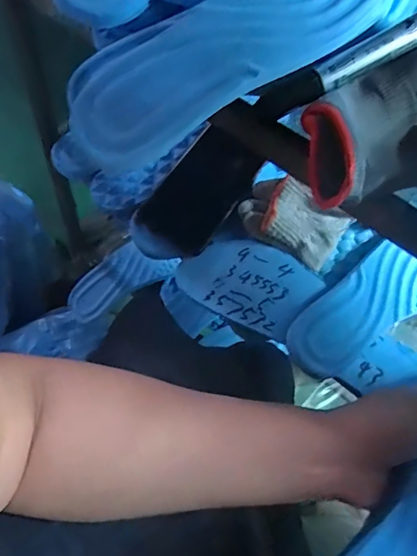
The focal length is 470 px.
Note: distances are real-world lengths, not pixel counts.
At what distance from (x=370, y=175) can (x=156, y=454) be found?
208mm

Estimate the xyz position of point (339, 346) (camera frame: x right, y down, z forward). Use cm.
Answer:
(11.2, 5.9, 41.2)

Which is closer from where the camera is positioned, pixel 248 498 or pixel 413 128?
pixel 413 128

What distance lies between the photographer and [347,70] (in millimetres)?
275

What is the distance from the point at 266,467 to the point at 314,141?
0.659 feet

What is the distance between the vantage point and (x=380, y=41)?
276 mm

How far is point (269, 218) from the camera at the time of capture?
17.56 inches

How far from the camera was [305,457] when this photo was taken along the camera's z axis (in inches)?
11.77

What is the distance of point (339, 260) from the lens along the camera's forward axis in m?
0.463

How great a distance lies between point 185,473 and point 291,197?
26.8 centimetres

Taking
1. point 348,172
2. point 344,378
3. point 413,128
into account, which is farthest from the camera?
point 344,378

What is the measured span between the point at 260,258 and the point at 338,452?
0.639 ft

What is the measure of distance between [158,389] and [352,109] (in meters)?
0.218

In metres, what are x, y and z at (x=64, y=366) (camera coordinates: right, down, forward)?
(-0.101, 0.061, 0.319)

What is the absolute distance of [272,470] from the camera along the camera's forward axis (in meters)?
0.301

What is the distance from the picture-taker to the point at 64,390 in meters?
0.303

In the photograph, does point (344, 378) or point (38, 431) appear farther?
point (344, 378)

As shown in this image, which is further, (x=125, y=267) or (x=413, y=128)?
(x=125, y=267)

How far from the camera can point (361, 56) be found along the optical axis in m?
0.274

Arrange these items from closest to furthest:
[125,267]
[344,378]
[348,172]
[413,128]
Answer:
[348,172] < [413,128] < [344,378] < [125,267]

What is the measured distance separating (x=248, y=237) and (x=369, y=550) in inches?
10.39

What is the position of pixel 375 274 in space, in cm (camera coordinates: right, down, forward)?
(15.2, -0.3, 43.7)

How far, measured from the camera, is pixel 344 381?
1.332 feet
